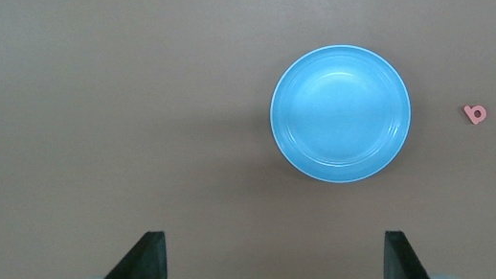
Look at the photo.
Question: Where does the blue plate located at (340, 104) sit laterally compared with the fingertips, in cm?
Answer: Around 7 cm right.

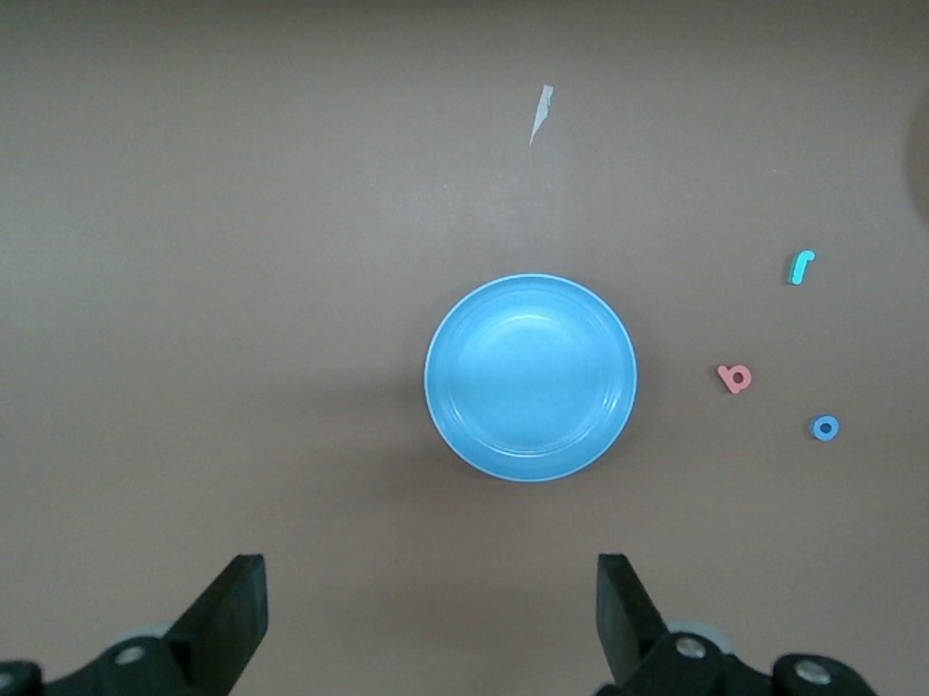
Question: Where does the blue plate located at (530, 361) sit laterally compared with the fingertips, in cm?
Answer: Around 7 cm right.

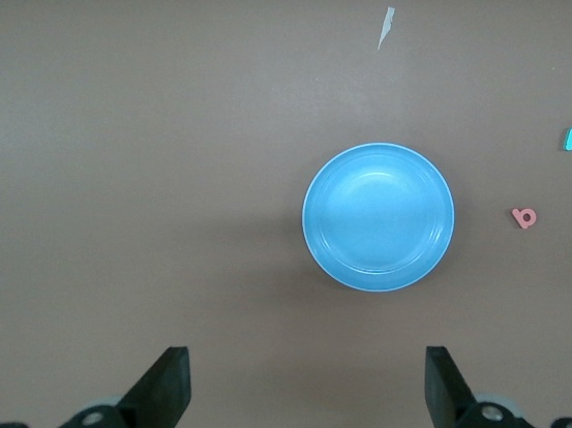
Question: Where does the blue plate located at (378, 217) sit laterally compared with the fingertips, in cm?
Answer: Around 7 cm right.

